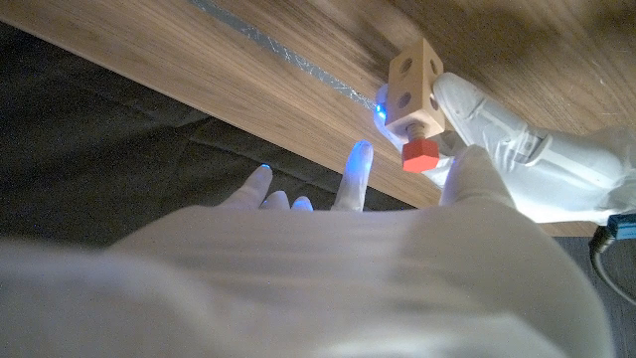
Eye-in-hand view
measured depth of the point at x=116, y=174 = 38.7 cm.
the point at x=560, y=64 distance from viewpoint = 21.8 cm.
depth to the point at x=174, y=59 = 33.3 cm.
